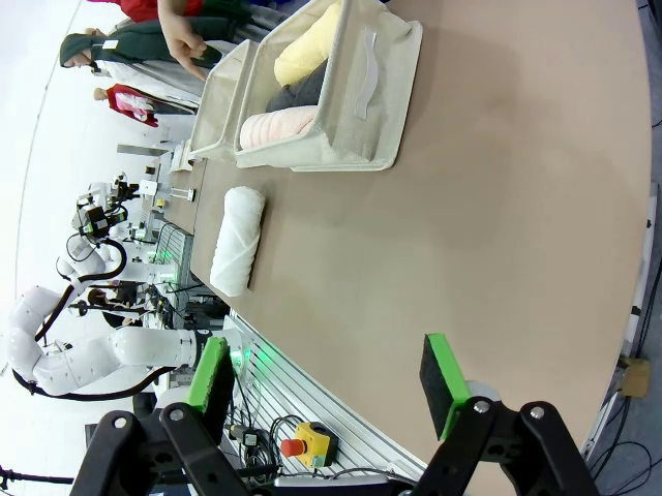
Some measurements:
From where this photo was taken, how far away is the dark grey towel at [291, 98]? No need to be exact.

21 inches

Depth to the spot at pixel [622, 255], please. No need to be exact.

9 inches

What depth would a depth sensor at the camera report for the cream-pink towel at [277, 126]? No need to be exact.

20 inches

Depth of the white towel at [239, 241] minus depth of the spot at pixel [394, 378]? No need to be exact.

12 inches

